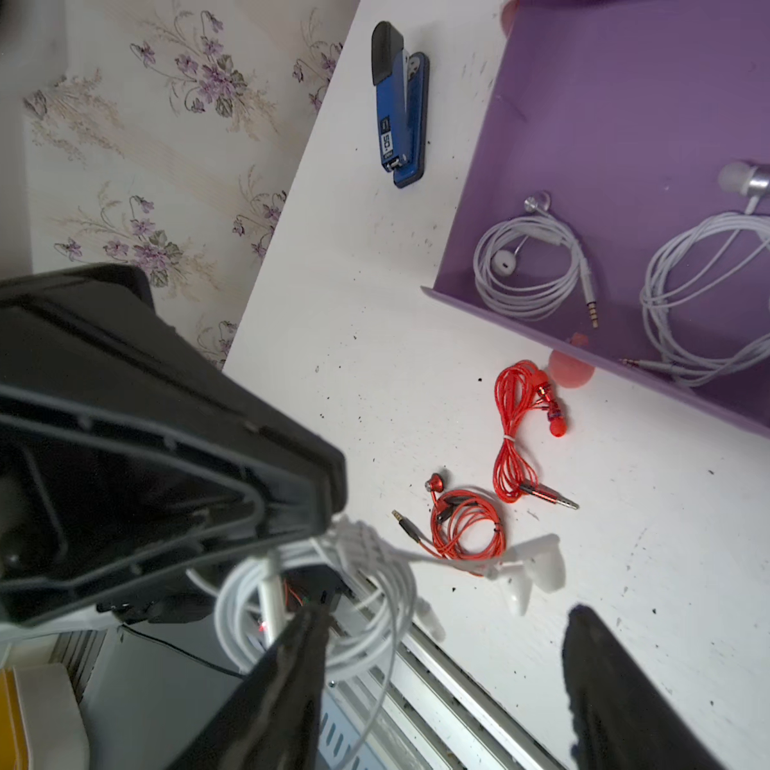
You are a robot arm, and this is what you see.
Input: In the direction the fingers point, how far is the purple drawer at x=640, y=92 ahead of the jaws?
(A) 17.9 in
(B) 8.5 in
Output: B
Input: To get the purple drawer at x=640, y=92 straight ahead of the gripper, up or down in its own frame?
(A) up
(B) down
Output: A
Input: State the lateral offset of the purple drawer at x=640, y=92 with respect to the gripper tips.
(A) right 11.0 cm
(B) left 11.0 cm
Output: A
